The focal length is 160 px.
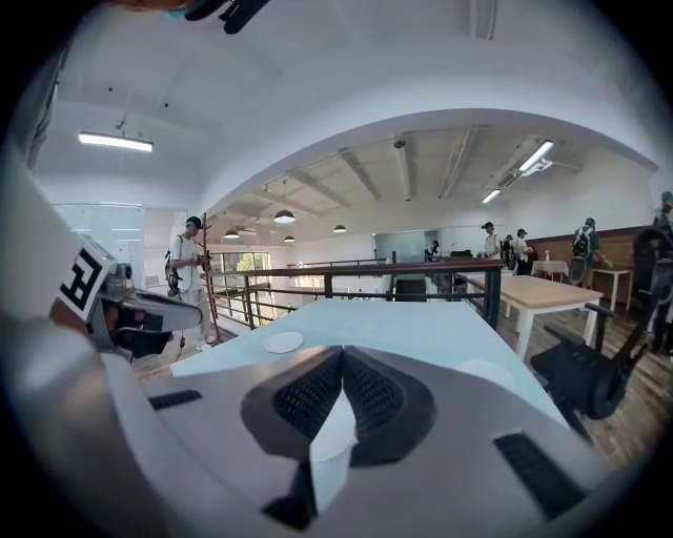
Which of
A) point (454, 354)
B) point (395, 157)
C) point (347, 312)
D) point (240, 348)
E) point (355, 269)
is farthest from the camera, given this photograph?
point (395, 157)

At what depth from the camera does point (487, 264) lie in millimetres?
821

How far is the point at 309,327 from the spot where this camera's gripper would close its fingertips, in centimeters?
63.9

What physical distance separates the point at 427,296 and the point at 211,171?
12.773 ft

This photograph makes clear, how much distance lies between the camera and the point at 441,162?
3.508m

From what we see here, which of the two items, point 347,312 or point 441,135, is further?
point 441,135

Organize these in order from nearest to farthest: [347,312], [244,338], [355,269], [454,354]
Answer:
[454,354]
[244,338]
[347,312]
[355,269]

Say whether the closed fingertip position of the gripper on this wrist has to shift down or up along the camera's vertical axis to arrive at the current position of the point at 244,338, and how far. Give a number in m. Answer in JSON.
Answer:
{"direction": "down", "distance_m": 0.249}

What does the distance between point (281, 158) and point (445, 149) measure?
389.3 centimetres

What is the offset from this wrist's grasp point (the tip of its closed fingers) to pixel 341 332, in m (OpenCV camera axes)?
(0.003, 0.217, 0.515)

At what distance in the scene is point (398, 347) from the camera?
477 millimetres

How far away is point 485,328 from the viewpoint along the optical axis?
47.3cm

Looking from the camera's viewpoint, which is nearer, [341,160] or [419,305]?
[419,305]

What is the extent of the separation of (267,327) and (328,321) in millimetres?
297

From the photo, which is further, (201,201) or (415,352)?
(201,201)

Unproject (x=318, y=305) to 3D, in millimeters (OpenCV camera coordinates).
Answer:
(-162, 260, 1040)

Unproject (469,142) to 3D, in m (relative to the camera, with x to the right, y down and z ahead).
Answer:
(2.638, -2.582, 2.247)

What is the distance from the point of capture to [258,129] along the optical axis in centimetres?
161.8

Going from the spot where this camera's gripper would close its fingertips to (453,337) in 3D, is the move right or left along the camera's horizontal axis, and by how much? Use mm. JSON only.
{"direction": "right", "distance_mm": 404}

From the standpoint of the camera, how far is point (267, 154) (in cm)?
151.4

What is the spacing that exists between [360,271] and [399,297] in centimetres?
35.3

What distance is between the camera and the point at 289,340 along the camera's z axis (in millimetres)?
565

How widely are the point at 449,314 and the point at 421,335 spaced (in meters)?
0.270

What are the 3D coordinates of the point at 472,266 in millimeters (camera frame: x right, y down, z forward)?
(846, -1, 864)

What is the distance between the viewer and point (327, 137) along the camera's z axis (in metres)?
1.178

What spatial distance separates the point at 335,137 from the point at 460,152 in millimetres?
3547

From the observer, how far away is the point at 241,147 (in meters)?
1.787
